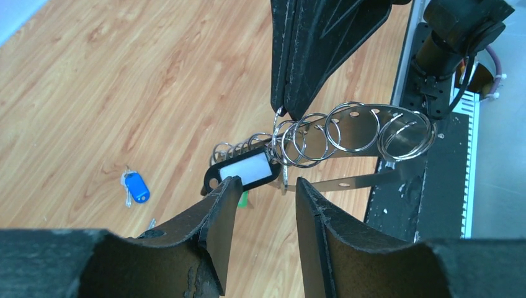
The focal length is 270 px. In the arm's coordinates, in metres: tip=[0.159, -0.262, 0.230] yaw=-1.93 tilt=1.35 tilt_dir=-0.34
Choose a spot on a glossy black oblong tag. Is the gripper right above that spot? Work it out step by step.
Glossy black oblong tag: pixel (249, 166)
Where the gripper would land: (275, 240)
Gap right in the image ≈ -0.010 m
Gap up in the image ≈ 0.012 m
Image right, in the arm's axes = (cos(yaw), sin(yaw)) = (cos(-1.93), sin(-1.93)) = (-0.352, -0.936)
Image up, in the arm's axes = (-sin(yaw), cos(yaw)) = (0.936, -0.352)
Move = gap right * image right + gap up * image up = -0.010 * (-0.352, -0.936) + 0.012 * (0.936, -0.352) = (0.015, 0.005) m
Goal = tip + move = (0.159, -0.262) + (0.015, 0.005) = (0.174, -0.257) m
Length of the move = sqrt(0.015^2 + 0.005^2) = 0.016 m
Lined up (within 0.02 m)? 0.016 < 0.02, so yes
